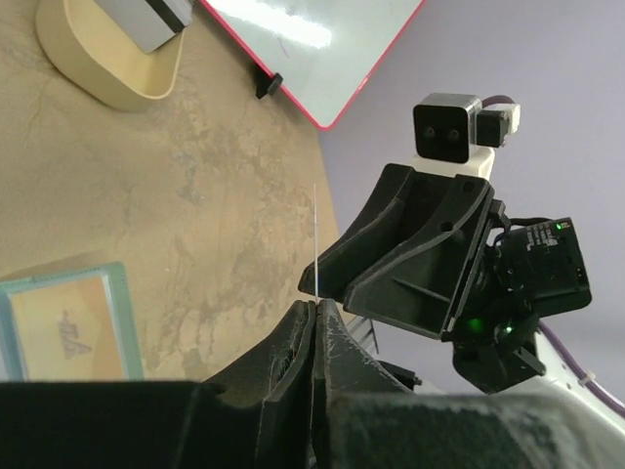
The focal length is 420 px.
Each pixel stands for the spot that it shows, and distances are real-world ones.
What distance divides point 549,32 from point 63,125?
63.4cm

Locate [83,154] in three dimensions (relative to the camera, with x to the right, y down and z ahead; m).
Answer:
(-0.182, -0.063, 0.345)

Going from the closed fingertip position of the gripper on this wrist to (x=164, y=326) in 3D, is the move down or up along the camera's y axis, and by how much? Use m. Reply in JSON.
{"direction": "down", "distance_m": 0.057}

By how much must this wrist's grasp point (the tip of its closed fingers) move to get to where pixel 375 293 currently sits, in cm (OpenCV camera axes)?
(3.1, 0.4, 6.5)

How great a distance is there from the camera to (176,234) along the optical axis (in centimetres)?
41.6

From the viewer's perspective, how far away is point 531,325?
1.088 ft

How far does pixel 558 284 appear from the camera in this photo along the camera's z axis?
29.4 centimetres

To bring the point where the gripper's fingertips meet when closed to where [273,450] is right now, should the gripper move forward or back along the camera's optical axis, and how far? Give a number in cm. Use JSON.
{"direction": "back", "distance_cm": 9.7}

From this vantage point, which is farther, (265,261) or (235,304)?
(265,261)

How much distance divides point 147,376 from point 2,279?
0.448ft

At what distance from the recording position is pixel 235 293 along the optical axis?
480 mm

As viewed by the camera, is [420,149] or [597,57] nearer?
[420,149]

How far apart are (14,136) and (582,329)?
726mm

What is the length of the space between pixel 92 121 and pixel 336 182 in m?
0.472

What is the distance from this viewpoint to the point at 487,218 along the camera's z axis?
259 mm

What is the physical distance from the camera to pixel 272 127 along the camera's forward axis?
2.023ft

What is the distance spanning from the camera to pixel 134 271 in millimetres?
367

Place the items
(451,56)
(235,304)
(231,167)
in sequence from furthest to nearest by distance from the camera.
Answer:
(451,56), (231,167), (235,304)

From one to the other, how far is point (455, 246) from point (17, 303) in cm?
27.7

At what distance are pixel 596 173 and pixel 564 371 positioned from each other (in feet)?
1.183

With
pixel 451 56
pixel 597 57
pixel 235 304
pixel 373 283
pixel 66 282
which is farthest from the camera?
pixel 451 56

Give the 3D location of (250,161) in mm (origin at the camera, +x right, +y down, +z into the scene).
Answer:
(-79, -94, 550)

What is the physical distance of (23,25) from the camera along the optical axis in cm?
32.0

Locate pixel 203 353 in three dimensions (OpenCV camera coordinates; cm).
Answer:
(-10.7, 11.7, 42.0)

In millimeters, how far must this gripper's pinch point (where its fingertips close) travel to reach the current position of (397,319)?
96

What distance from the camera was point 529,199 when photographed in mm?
630

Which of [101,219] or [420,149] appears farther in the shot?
[101,219]
